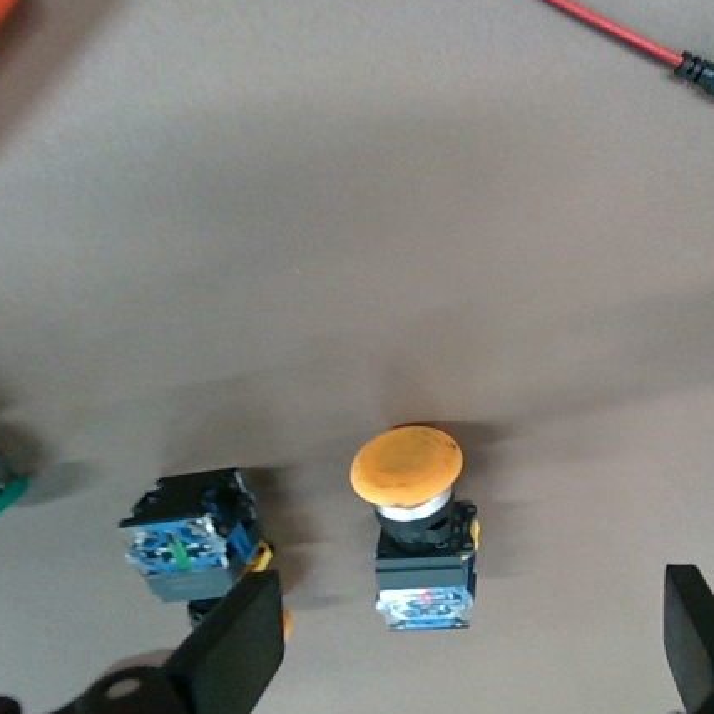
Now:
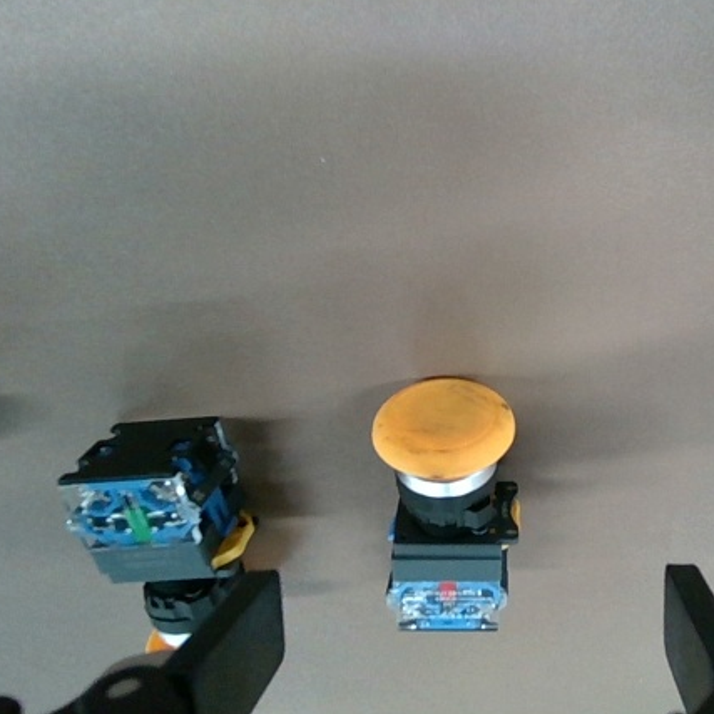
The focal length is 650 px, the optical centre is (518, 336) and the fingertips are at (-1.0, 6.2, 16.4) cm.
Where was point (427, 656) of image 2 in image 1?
[416, 653]
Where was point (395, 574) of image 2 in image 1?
[380, 584]
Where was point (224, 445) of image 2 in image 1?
[243, 489]
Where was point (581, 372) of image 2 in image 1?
[517, 413]
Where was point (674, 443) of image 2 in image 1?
[603, 466]
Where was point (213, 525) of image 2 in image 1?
[237, 553]
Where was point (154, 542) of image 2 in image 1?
[193, 569]
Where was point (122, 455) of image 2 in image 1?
[165, 502]
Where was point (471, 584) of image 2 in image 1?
[442, 589]
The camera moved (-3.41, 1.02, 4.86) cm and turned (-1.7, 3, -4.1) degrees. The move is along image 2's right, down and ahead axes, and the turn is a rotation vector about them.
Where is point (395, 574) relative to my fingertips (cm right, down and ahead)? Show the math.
Same point in image 1: (380, 584)
Lens distortion: small
Without the rotation = (380, 584) rotated by (1.7, -3, 4.1) degrees = (329, 554)
Disparity in x = 329 - 395 = -66 px
Pixels from centre = 329 - 518 = -189 px
Depth = (focal length * move right - pixels from centre * move ahead) / disparity = (650 * (-3.41) - (-189) * 4.86) / (-66) = (-2216.5 - (-918.54)) / (-66) = -1297.96 / (-66) = 19.7 cm
Right of the camera = (x - centre x) * depth / focal length = (395 - 518) * 19.7 / 650 = -3.7 cm
Down from the camera = (y - centre y) * depth / focal length = (574 - 336) * 19.7 / 650 = 7.2 cm
From the fingertips = (right, down, depth) - fingertips = (-3.7, 7.2, 19.7) - (-1.0, 6.2, 16.4) = (-2.7, 1.0, 3.3) cm
Would the fingertips close on that exact spot? no
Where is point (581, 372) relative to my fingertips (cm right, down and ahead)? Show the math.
Same point in image 1: (517, 413)
Lens distortion: small
Without the rotation = (517, 413) rotated by (1.7, -3, 4.1) degrees = (478, 392)
Disparity in x = 478 - 581 = -103 px
Pixels from centre = 478 - 518 = -40 px
Depth = (focal length * move right - pixels from centre * move ahead) / disparity = (650 * (-3.41) - (-40) * 4.86) / (-103) = (-2216.5 - (-194.4)) / (-103) = -2022.1 / (-103) = 19.6 cm
Right of the camera = (x - centre x) * depth / focal length = (581 - 518) * 19.6 / 650 = 1.9 cm
Down from the camera = (y - centre y) * depth / focal length = (372 - 336) * 19.6 / 650 = 1.1 cm
From the fingertips = (right, down, depth) - fingertips = (1.9, 1.1, 19.6) - (-1.0, 6.2, 16.4) = (2.9, -5.1, 3.2) cm
Would the fingertips close on that exact spot? no
